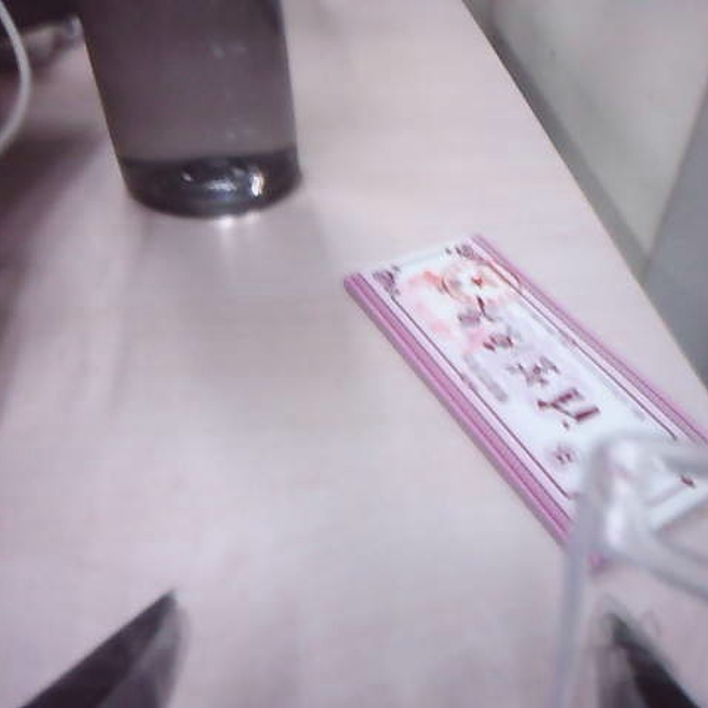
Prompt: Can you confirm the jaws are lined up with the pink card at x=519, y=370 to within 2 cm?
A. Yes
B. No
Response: B. No

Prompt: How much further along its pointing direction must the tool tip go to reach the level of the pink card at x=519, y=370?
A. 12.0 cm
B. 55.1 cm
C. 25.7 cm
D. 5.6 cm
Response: A. 12.0 cm

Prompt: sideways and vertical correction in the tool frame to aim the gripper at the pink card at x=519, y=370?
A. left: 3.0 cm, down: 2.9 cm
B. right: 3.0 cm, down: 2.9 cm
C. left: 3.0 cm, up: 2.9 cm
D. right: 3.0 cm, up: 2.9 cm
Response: B. right: 3.0 cm, down: 2.9 cm

